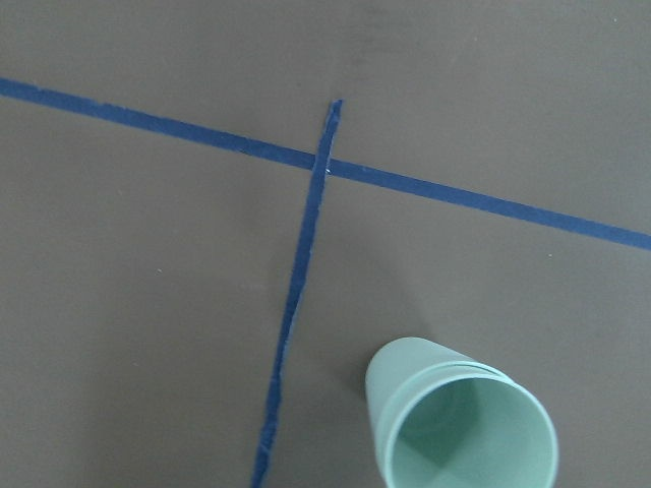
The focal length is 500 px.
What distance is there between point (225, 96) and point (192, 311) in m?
0.13

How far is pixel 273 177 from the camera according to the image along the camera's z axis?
0.979 ft

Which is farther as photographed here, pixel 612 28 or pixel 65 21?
pixel 612 28

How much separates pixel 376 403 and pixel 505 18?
0.24 m

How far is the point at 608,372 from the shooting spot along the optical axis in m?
0.33

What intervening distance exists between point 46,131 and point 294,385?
0.685ft

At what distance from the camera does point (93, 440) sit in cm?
29.7

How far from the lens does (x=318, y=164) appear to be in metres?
0.30

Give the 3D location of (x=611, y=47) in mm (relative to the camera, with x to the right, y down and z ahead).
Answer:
(154, -125, 313)

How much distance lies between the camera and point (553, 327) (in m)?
0.32

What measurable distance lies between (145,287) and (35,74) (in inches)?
5.41

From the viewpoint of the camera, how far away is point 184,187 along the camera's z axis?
29.5cm

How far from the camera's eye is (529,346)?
321mm

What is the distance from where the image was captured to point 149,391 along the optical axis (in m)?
0.30

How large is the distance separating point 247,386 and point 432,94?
0.21 meters

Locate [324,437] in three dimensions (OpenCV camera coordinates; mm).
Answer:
(-28, 122, 312)

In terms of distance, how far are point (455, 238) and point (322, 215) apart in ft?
0.27

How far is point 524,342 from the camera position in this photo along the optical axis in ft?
1.05

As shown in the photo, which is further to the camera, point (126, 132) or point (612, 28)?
point (612, 28)

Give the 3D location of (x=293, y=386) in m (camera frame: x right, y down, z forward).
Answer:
(-0.047, 0.088, 0.308)
